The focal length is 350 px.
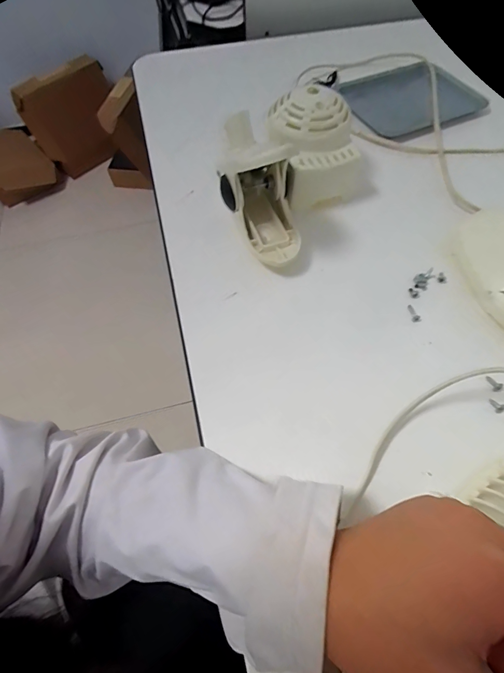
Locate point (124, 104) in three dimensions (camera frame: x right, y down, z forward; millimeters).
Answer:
(-427, -776, 1177)

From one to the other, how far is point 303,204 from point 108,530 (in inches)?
12.56

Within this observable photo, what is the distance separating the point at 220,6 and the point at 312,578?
0.83 m

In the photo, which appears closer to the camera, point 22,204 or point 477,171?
point 477,171

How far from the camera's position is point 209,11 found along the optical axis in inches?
23.97

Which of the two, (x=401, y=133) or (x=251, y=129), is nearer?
(x=251, y=129)

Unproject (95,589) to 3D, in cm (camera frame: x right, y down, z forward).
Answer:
(-10.8, 17.4, 24.2)

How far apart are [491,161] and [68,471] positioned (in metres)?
0.53

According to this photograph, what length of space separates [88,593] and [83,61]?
157.7 centimetres

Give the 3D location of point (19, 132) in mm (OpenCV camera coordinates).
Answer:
(-964, -843, 1454)

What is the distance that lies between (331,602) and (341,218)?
0.32 m

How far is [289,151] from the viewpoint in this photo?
0.27 metres

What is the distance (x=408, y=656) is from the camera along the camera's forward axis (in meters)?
0.13

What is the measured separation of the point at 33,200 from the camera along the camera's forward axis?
4.506ft

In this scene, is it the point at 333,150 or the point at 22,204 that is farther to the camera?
the point at 22,204

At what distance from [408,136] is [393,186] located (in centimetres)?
10.3

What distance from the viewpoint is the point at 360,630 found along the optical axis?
5.37 inches

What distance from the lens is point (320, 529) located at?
0.549ft

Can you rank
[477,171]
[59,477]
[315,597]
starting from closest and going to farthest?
[315,597], [59,477], [477,171]

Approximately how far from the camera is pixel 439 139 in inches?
16.69

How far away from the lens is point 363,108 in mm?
450

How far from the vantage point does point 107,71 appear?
1.42 meters

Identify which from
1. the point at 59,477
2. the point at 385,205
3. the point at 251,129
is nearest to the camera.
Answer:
the point at 59,477
